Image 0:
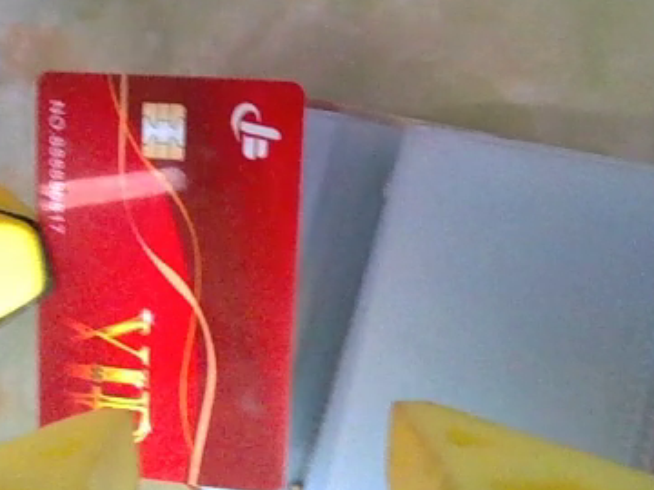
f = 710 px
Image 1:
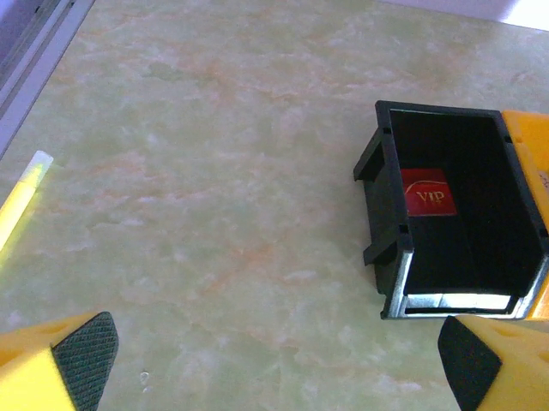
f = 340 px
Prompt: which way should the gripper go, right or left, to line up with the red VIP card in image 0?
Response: Left.

